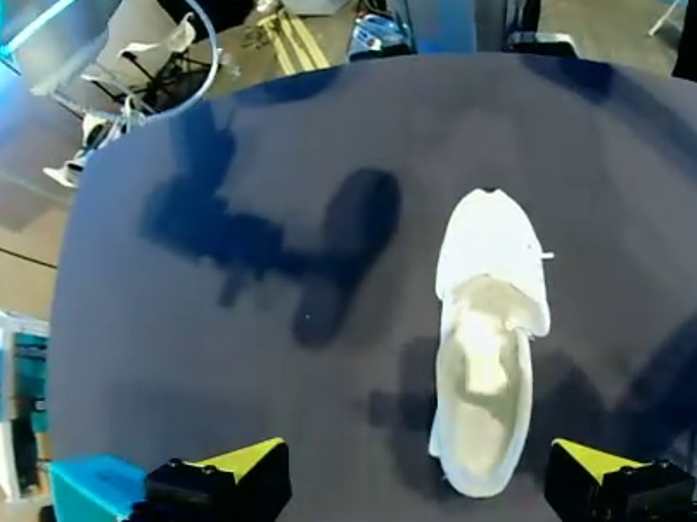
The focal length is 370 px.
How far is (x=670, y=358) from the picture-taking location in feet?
0.892

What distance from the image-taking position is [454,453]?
0.252m

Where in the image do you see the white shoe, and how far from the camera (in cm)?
(490,343), 25.8 cm

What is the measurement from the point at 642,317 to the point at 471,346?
224mm

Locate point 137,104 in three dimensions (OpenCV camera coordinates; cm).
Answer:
(-107.9, -79.3, 148.5)

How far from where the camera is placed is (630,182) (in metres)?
0.342

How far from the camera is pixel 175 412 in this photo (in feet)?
1.482

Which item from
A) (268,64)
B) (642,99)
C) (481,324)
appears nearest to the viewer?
(481,324)

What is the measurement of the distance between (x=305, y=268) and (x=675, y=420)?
471 mm

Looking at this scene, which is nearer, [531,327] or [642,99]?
[531,327]

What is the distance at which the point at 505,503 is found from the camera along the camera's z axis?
0.291m

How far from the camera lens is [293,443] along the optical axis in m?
0.385

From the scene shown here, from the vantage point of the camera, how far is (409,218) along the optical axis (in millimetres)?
416

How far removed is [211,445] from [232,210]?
321 millimetres

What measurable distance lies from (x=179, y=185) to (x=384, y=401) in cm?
47.4

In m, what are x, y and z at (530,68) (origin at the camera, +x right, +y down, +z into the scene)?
(0.243, -0.290, 0.430)

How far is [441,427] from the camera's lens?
26.6 centimetres

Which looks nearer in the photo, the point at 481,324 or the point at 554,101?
the point at 481,324
